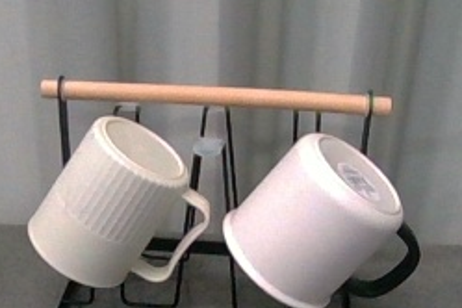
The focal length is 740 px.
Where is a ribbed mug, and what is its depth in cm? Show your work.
Location: (114, 208)
Edge pixels: (77, 283), (169, 146)
Size in the image = sqrt((169 - 77)^2 + (283 - 146)^2) = 165 px
Physical size ≈ 11.7 cm
Distance = focal length * physical size / size in the image = 740 * 11.7 / 165 = 52.5 cm
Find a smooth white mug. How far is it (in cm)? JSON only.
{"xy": [316, 227], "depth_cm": 46.4}
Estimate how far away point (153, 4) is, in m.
0.62
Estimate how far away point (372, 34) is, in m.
0.61
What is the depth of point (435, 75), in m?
0.65
